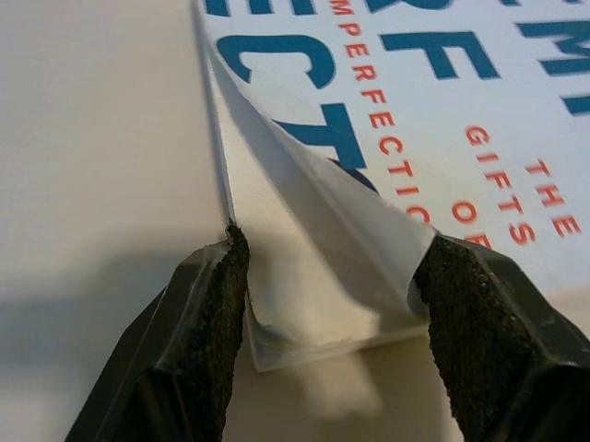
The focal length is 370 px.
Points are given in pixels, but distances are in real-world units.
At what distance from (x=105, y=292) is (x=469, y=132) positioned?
0.120 m

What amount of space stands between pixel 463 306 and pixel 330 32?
0.111 m

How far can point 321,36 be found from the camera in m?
0.140

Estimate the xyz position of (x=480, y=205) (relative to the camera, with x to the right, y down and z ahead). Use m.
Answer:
(0.054, -0.004, 0.110)

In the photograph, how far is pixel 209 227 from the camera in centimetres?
11.3

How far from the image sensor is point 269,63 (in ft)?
0.434

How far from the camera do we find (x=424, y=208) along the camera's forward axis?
4.21 inches

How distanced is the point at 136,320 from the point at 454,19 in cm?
15.9

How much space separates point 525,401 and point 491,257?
0.027 m

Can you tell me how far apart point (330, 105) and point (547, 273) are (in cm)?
8.0

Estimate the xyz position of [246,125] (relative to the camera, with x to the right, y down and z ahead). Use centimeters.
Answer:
(-1.6, -2.9, 11.9)

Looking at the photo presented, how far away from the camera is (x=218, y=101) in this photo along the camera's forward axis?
0.410ft

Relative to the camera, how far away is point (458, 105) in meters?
0.124

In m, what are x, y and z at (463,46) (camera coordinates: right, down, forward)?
(0.061, -0.064, 0.139)

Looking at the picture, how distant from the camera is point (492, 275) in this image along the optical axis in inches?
2.79

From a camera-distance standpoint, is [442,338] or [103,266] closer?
[442,338]

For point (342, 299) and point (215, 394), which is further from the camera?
point (342, 299)

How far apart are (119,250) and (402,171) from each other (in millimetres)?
88

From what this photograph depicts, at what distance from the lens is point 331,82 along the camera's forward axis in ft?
0.424

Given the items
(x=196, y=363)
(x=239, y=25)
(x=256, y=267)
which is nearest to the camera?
(x=196, y=363)

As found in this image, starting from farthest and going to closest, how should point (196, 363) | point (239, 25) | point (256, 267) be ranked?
point (239, 25)
point (256, 267)
point (196, 363)

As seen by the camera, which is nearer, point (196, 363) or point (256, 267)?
point (196, 363)

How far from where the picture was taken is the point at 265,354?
0.316ft
